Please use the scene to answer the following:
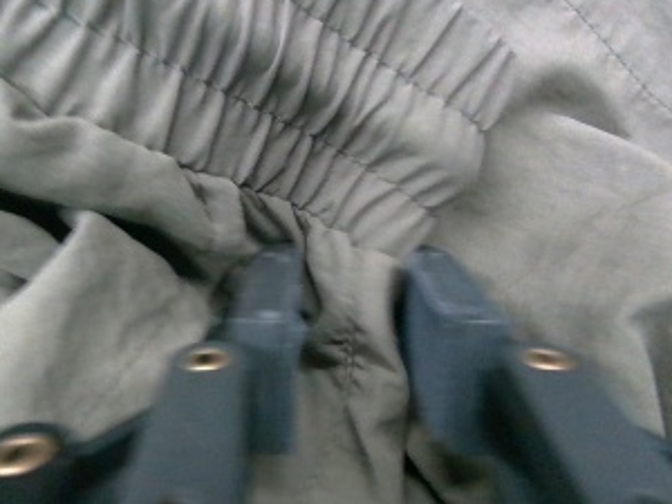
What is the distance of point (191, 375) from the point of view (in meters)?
0.065

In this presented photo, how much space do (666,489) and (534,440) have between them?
1.3 centimetres

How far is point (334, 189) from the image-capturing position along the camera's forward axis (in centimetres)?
11.6

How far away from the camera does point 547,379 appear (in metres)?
0.067

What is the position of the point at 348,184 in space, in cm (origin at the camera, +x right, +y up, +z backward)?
(0.3, 1.6, -11.6)

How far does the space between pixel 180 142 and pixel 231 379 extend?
0.059 meters

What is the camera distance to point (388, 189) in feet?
0.384

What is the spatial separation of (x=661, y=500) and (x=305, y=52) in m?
0.091

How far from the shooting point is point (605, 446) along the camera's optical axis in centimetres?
5.6

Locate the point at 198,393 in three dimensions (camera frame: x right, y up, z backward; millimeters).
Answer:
(-18, -18, -62)

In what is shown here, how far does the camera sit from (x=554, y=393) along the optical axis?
6.4 centimetres

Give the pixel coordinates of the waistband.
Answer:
(283,110)

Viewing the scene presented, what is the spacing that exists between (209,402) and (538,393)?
0.042 metres

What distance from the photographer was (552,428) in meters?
0.058

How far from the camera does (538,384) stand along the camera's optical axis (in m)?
0.066
